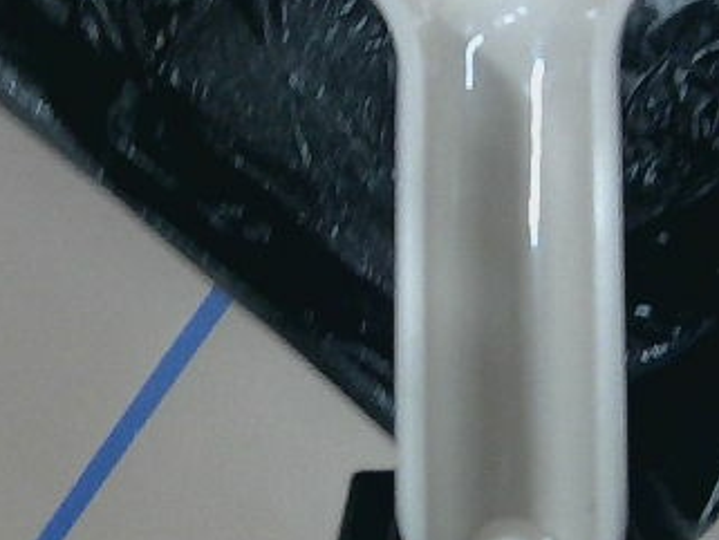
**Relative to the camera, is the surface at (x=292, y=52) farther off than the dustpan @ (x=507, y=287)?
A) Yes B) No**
A

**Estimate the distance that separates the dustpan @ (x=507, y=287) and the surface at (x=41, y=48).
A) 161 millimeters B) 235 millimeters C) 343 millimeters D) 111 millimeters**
B

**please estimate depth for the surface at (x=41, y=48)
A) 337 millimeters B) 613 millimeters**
A

